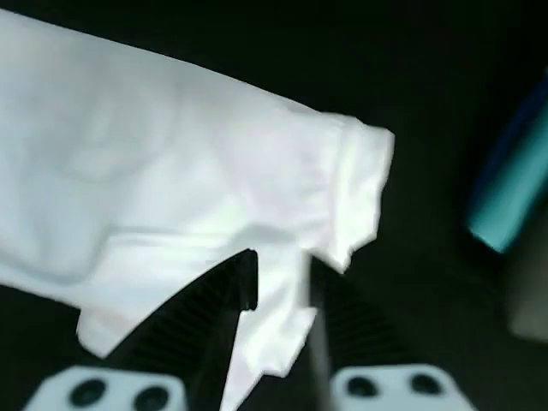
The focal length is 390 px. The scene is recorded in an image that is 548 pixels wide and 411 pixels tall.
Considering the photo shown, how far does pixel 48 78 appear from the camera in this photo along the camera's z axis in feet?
0.699

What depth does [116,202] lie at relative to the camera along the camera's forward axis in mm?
213

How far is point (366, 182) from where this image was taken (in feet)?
0.760

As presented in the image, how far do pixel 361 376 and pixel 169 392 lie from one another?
37mm

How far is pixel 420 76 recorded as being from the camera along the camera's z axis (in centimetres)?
23.3

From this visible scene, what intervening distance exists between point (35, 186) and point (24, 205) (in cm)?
1.3

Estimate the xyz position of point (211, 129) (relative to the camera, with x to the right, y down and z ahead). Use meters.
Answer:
(-0.041, -0.044, 0.221)

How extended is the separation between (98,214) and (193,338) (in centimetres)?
14.9

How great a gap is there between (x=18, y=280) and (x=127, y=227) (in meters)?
0.071

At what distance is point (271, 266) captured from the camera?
0.723 ft

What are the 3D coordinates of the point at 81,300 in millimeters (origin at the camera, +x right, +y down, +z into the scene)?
(-114, 54, 220)

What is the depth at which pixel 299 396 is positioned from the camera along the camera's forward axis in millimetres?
239

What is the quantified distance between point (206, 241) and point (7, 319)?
12.4 cm

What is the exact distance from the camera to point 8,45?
20.9cm

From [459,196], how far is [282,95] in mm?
125

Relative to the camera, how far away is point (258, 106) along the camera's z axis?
0.725ft

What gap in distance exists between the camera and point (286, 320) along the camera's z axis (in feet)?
0.751

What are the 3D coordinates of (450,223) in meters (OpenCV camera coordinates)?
(0.104, 0.011, 0.241)
